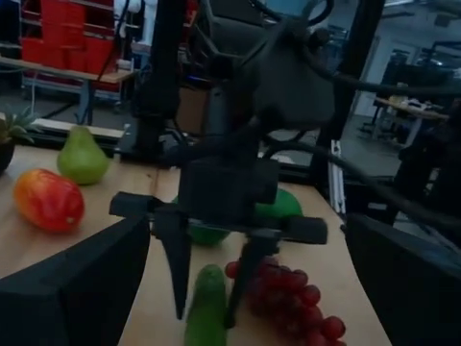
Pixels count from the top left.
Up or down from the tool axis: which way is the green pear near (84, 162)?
Down
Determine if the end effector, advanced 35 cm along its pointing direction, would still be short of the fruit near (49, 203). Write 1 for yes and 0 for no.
0
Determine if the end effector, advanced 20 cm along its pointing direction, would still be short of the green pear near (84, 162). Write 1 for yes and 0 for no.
1
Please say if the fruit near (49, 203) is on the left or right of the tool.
Left
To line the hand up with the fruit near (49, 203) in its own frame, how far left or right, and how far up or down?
Left by 8.3 in; down by 3.7 in
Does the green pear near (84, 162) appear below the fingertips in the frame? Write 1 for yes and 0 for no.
0
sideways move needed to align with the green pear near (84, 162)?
Left by 8.9 in
